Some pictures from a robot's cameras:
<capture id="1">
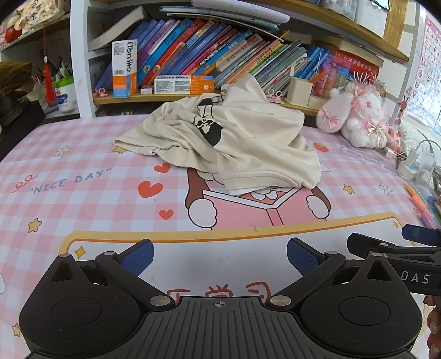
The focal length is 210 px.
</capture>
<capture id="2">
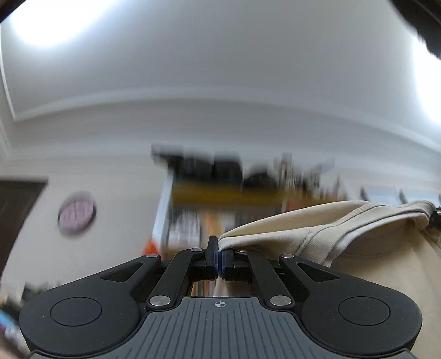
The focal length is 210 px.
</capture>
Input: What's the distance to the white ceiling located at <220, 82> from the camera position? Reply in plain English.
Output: About 0.921 m from the camera.
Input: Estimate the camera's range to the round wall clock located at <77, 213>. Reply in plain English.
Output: 0.830 m, roughly.
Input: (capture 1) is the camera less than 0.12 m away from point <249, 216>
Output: no
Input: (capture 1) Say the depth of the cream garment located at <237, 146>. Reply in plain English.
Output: Close to 0.269 m.
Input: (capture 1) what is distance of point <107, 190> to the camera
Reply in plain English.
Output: Somewhere near 0.244 m.
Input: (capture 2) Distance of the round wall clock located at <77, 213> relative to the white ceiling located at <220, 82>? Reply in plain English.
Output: Straight line: 0.956 m.
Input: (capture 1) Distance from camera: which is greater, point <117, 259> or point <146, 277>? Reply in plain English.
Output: I think point <146, 277>.
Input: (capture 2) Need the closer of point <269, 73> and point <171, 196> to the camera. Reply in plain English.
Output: Should be point <171, 196>.
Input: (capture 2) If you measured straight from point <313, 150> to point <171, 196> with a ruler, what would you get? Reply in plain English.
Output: My estimate is 0.869 m.
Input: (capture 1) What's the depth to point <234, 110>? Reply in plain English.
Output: Approximately 0.307 m.
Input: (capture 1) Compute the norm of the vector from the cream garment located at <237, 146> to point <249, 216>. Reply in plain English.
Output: Around 0.093 m.
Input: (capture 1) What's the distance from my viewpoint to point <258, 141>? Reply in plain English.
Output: Point <258, 141> sits about 0.265 m away.
